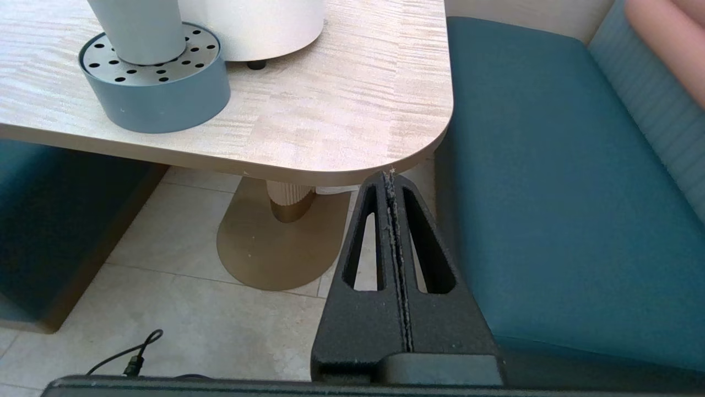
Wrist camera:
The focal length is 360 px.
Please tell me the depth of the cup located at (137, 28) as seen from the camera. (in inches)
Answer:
11 inches
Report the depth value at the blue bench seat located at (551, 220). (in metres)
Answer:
0.63 metres
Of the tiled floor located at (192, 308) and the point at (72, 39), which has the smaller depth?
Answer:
the point at (72, 39)
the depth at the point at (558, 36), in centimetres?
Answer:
109 centimetres
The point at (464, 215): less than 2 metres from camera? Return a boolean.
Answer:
true
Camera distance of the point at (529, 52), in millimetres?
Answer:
1020 millimetres
